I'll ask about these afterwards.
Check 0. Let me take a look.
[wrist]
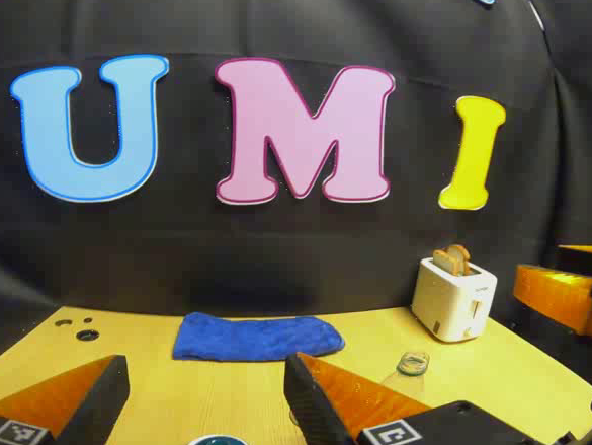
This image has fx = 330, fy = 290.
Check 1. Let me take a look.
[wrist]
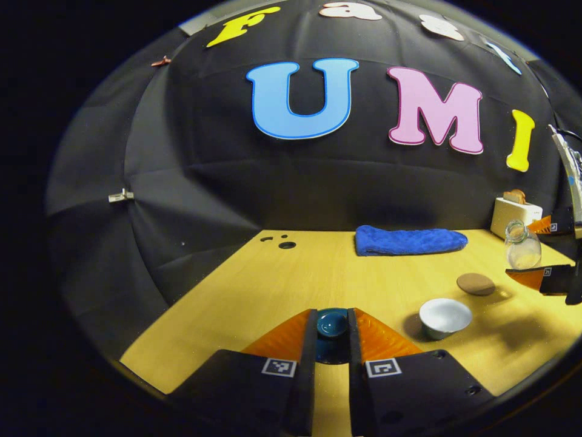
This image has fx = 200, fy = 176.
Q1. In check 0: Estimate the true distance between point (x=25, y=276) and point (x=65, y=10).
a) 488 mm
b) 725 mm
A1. b)

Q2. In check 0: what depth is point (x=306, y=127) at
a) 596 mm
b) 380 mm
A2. a)

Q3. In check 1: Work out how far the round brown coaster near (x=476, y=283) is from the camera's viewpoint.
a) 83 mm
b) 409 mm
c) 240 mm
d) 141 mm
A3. c)

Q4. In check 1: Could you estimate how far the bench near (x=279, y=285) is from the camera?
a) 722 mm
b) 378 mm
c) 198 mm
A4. b)

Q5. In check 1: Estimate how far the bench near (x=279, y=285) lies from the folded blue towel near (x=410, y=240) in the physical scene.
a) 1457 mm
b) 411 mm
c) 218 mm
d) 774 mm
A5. b)

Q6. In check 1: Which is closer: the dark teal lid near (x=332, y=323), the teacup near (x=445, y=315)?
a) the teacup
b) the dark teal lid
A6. b)

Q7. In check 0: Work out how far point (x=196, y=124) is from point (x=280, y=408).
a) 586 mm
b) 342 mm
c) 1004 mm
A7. a)

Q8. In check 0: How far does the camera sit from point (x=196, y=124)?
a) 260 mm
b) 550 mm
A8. b)

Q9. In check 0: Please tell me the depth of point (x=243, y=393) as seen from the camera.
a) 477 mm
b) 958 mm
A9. a)

